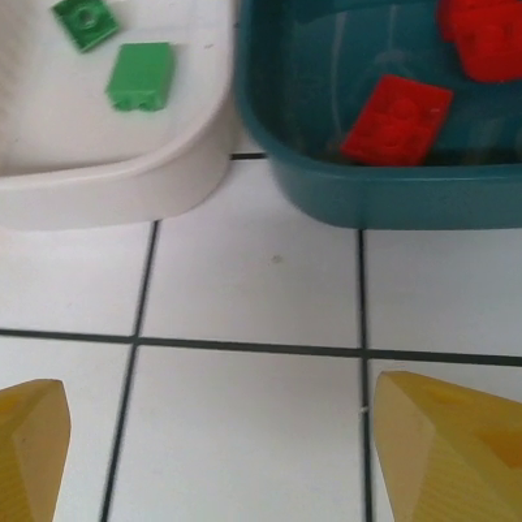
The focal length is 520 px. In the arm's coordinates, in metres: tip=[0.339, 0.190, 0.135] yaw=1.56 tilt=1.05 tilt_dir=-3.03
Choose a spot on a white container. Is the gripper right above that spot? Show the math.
White container: at (5, 125)
Spot straight below the gripper: (285, 478)
Error right in the image ~ -0.148 m
Error up in the image ~ 0.193 m
Image right, in the arm's axes = (cos(yaw), sin(yaw)) = (cos(1.56), sin(1.56)) = (0.011, 1.000)
Image up, in the arm's axes = (-sin(yaw), cos(yaw)) = (-1.000, 0.011)
Move = error right * image right + error up * image up = -0.148 * (0.011, 1.000) + 0.193 * (-1.000, 0.011) = (-0.195, -0.146) m
Goal = tip + move = (0.339, 0.190) + (-0.195, -0.146) = (0.144, 0.044) m
Length of the move = sqrt((-0.195)**2 + (-0.146)**2) = 0.244 m
Lined up (within 0.02 m)? 0.244 >= 0.02, so no
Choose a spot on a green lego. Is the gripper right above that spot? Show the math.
Green lego: at (145, 67)
Spot straight below the gripper: (285, 478)
Error right in the image ~ -0.057 m
Error up in the image ~ 0.209 m
Image right, in the arm's axes = (cos(yaw), sin(yaw)) = (cos(1.56), sin(1.56)) = (0.011, 1.000)
Image up, in the arm's axes = (-sin(yaw), cos(yaw)) = (-1.000, 0.011)
Move = error right * image right + error up * image up = -0.057 * (0.011, 1.000) + 0.209 * (-1.000, 0.011) = (-0.210, -0.055) m
Goal = tip + move = (0.339, 0.190) + (-0.210, -0.055) = (0.129, 0.135) m
Length of the move = sqrt((-0.210)**2 + (-0.055)**2) = 0.217 m
Lined up (within 0.02 m)? 0.217 >= 0.02, so no
